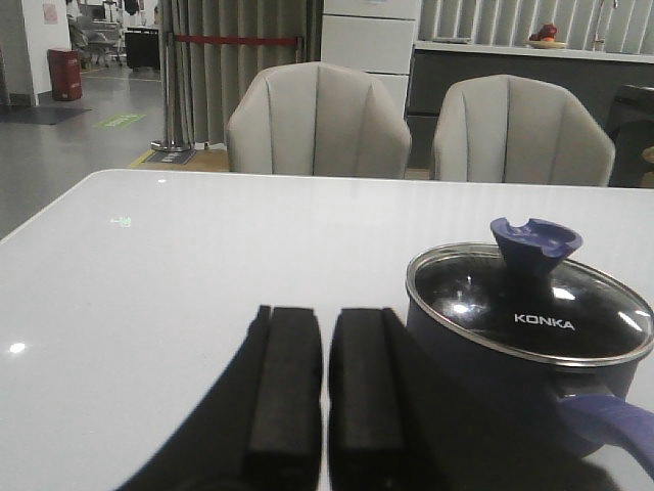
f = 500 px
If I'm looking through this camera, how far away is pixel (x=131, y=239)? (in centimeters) approx. 62.4 centimeters
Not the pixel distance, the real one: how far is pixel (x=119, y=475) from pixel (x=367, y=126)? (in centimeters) approx. 112.7 centimeters
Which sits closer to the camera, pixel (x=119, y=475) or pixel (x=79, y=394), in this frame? pixel (x=119, y=475)
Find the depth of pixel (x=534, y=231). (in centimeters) approx. 37.3 centimeters
